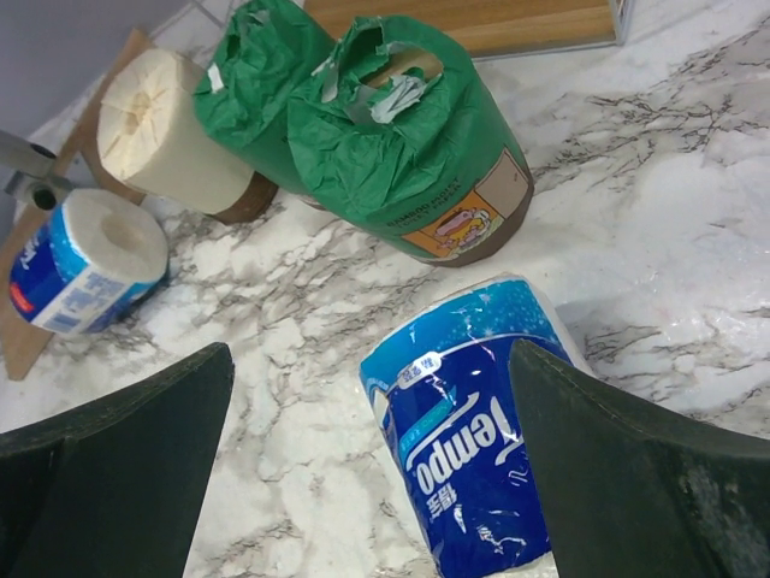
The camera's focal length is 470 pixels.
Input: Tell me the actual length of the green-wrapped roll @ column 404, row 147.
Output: 0.149 m
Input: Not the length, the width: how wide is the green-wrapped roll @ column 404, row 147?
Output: 0.090 m
